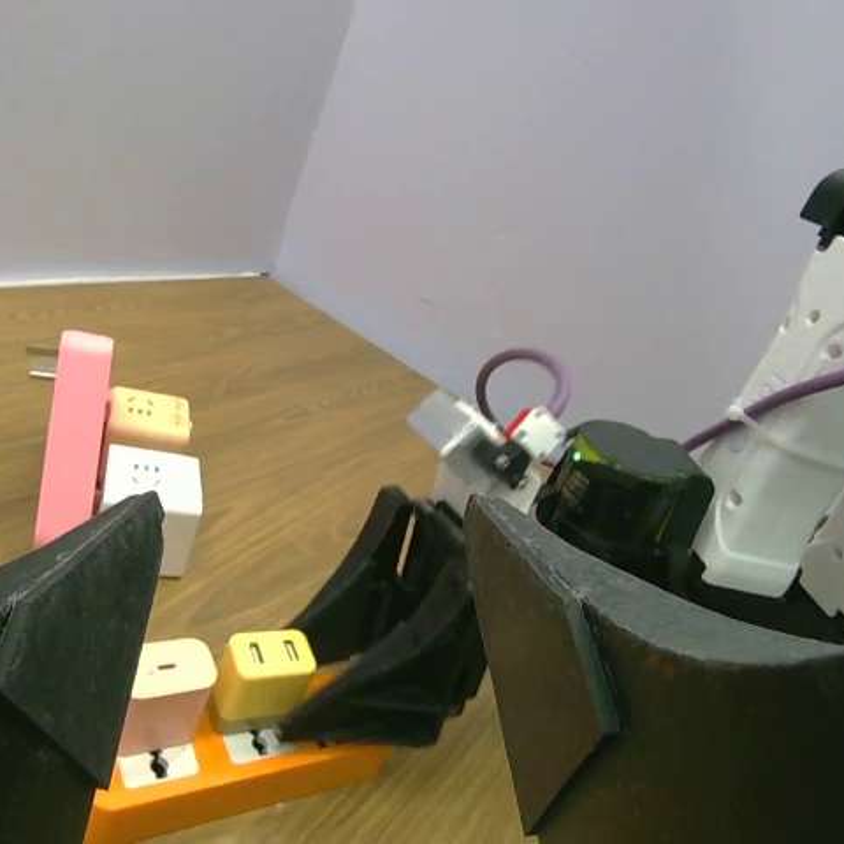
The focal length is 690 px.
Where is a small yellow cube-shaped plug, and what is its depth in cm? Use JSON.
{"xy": [268, 667], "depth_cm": 31.5}
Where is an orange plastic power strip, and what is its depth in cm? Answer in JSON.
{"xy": [224, 790], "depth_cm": 31.1}
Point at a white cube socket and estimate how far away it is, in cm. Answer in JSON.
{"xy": [134, 470], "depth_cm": 42.6}
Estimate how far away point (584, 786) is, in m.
0.084
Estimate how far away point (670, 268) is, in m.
0.728
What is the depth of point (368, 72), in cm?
88.4
